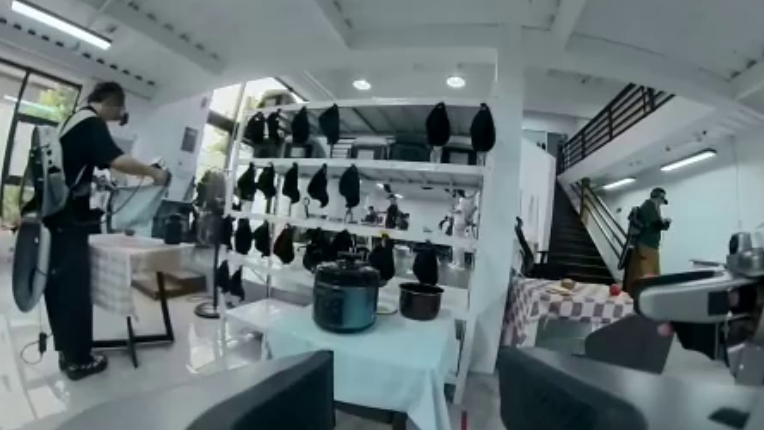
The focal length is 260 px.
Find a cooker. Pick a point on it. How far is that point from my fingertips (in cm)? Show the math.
Where the fingertips would meet: at (434, 343), depth ≈ 11.0 cm
Cooker: at (346, 298), depth ≈ 86.7 cm
Ahead = object depth − fingertip depth = 86.7 − 11.0 = 75.7 cm
Right of the fingertips ≈ -24.9 cm
Down from the fingertips ≈ 20.3 cm
Straight-line distance = √(ahead² + right² + down²) = √(75.7² + (-24.9)² + 20.3²) = 82.2 cm
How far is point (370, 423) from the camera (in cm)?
118.2
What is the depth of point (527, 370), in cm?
7.3
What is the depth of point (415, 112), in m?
1.735
